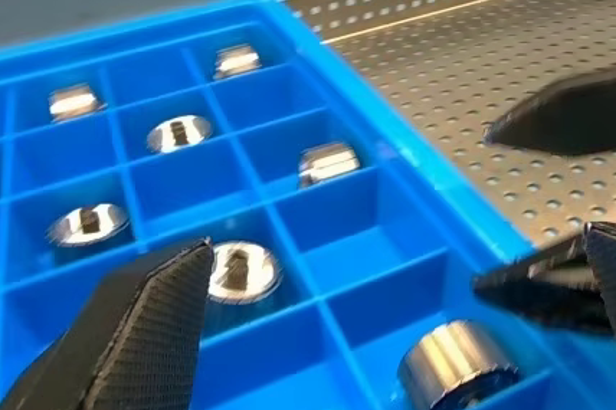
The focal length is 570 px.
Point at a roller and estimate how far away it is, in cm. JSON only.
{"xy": [455, 370], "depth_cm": 16.9}
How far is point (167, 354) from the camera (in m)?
0.08
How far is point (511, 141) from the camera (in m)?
0.20
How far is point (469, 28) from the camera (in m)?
0.47
